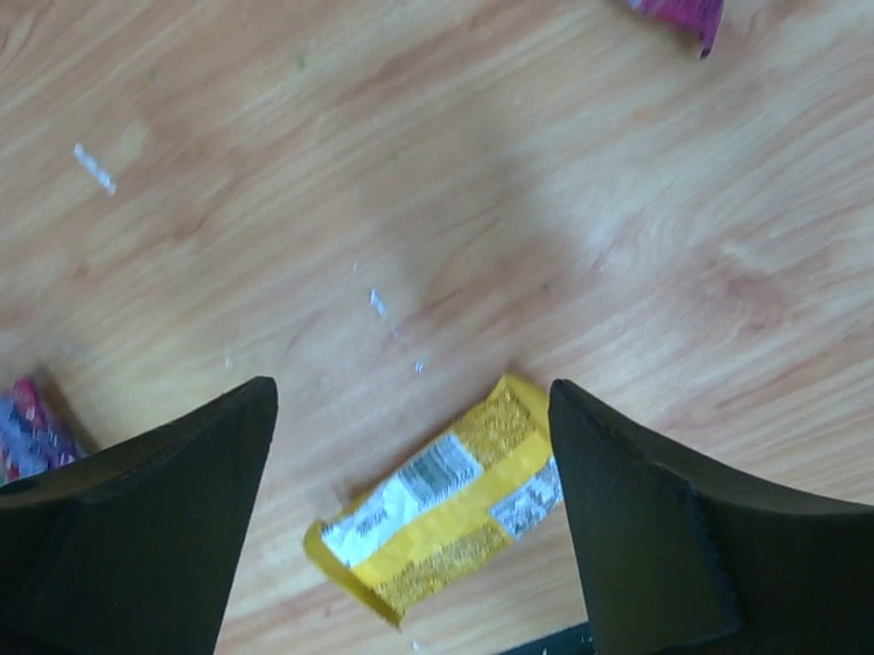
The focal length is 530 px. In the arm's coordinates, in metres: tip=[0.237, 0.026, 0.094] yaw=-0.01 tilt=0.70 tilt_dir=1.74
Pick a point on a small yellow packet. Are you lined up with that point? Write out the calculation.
Small yellow packet: at (481, 485)
Where the gripper would land if it went straight down: (446, 334)
Offset right in the picture ≈ 0.017 m
Offset up in the picture ≈ -0.060 m
Picture right, in the arm's axes = (cos(yaw), sin(yaw)) = (cos(-0.01), sin(-0.01)) = (1.000, -0.010)
Picture up, in the arm's axes = (-sin(yaw), cos(yaw)) = (0.010, 1.000)
Move = offset right × picture right + offset up × picture up = 0.017 × (1.000, -0.010) + (-0.060) × (0.010, 1.000) = (0.016, -0.060) m
Target = tip + move = (0.237, 0.026) + (0.016, -0.060) = (0.253, -0.034) m
Length of the move = √(0.016² + (-0.060)²) = 0.062 m
Lined up (within 0.02 m)? 0.062 ≥ 0.02, so no
